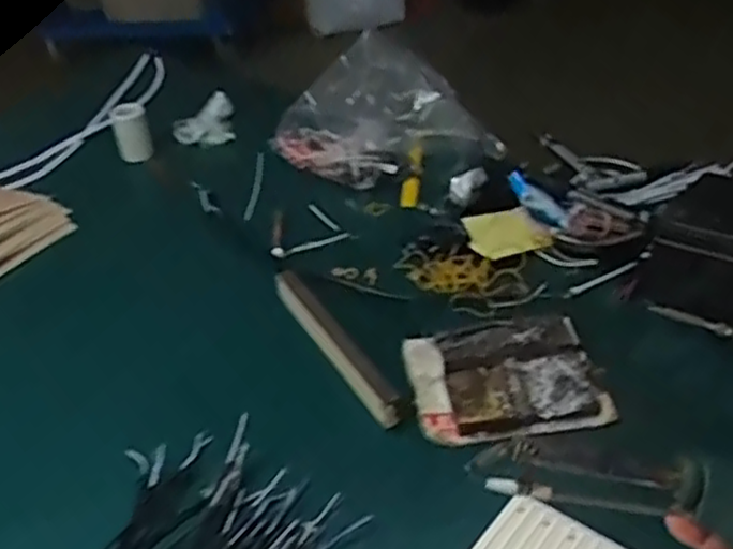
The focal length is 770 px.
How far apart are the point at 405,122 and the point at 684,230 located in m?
0.346

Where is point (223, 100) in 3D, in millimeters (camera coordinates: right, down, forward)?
(-184, -224, 987)

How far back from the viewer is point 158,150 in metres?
0.962

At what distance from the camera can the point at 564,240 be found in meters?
0.727

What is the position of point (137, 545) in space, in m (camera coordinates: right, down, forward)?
(-0.155, 0.184, 0.520)

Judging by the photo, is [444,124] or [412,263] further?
[444,124]

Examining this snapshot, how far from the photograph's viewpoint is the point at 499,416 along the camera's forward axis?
58.4cm

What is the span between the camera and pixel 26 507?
0.669m

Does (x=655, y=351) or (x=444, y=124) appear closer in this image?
(x=655, y=351)

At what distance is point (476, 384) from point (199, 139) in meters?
0.526

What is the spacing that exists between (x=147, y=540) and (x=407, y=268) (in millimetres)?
343

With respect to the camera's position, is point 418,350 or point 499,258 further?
point 499,258

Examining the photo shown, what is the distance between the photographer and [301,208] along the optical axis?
817 millimetres

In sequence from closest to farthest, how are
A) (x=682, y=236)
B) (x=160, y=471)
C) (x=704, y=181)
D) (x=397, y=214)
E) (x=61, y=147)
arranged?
(x=160, y=471) → (x=682, y=236) → (x=704, y=181) → (x=397, y=214) → (x=61, y=147)

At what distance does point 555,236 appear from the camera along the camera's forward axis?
0.713 metres

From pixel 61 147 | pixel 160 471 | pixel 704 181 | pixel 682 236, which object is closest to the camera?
pixel 160 471

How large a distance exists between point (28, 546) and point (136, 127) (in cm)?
49.1

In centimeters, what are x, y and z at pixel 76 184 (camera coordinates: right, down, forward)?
(-33.5, -10.3, 88.6)

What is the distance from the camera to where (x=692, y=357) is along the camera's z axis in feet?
2.157

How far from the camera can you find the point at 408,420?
0.590 m

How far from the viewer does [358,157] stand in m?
0.866

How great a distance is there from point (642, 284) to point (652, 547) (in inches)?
11.56

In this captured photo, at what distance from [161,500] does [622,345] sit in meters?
0.415
